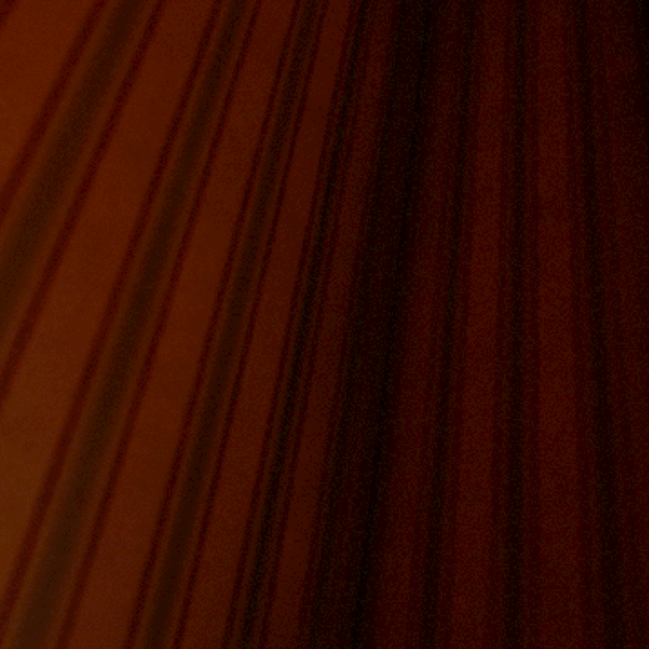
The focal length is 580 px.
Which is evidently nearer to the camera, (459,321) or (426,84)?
(459,321)

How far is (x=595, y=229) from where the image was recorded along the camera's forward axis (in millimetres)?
1137

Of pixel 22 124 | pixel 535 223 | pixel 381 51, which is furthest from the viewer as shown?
pixel 381 51

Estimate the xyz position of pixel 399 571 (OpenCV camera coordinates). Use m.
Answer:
(0.15, 0.47, 1.07)

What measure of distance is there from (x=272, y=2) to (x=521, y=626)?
128 cm

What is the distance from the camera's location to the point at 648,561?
2.64 feet

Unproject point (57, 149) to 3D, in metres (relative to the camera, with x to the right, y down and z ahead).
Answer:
(-0.34, -0.22, 0.83)

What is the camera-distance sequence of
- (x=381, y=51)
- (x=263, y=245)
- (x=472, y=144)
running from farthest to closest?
(x=381, y=51) → (x=472, y=144) → (x=263, y=245)

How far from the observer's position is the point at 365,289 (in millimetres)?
1329

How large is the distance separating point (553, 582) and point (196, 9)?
1147mm

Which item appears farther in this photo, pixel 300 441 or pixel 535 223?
pixel 535 223

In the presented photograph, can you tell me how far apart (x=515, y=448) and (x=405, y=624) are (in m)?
0.38

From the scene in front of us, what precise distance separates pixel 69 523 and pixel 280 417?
39 centimetres

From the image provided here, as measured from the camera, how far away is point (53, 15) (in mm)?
870

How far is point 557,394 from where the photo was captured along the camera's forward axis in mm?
1025

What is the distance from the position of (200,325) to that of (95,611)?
0.42 m

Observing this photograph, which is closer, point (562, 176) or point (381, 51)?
point (562, 176)

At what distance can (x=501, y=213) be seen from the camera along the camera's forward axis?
1321 millimetres

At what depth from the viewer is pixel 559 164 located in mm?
1277

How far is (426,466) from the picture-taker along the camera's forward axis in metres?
1.13

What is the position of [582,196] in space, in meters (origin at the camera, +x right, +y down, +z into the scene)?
(0.55, -0.27, 1.19)

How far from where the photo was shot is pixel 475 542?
3.26 ft

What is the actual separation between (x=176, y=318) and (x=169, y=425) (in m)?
0.16
